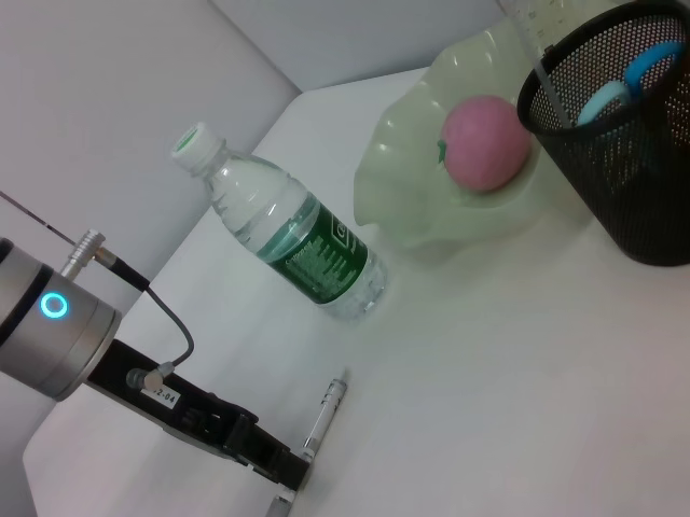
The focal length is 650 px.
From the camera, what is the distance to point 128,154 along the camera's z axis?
2.717 ft

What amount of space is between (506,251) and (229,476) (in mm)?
251

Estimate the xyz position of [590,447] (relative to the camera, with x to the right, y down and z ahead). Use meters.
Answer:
(0.108, 0.085, 0.299)

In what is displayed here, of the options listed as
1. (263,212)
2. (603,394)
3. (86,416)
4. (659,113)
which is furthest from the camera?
(86,416)

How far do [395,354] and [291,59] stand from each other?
550 mm

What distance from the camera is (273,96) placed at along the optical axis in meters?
0.921

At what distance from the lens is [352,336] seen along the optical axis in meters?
0.478

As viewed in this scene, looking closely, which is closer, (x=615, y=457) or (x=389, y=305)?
(x=615, y=457)

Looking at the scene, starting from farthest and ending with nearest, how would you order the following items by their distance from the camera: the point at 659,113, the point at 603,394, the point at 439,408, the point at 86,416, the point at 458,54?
the point at 86,416 → the point at 458,54 → the point at 439,408 → the point at 603,394 → the point at 659,113

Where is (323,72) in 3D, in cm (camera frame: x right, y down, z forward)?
(-3.6, -24.2, 84.2)

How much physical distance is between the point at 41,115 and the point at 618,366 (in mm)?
701

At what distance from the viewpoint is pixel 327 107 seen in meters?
0.817

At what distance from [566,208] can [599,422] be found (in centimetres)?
15.1

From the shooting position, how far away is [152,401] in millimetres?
350

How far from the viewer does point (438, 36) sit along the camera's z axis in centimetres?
65.2

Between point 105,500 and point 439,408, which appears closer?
point 439,408

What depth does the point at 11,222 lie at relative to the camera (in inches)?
30.28

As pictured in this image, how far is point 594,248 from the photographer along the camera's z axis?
37.3 cm

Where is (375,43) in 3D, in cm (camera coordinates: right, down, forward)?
(2.6, -23.9, 72.2)

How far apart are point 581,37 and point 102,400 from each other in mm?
612

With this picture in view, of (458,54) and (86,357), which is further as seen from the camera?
(458,54)

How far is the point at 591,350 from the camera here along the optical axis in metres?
0.331

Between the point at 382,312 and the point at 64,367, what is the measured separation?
0.220 metres
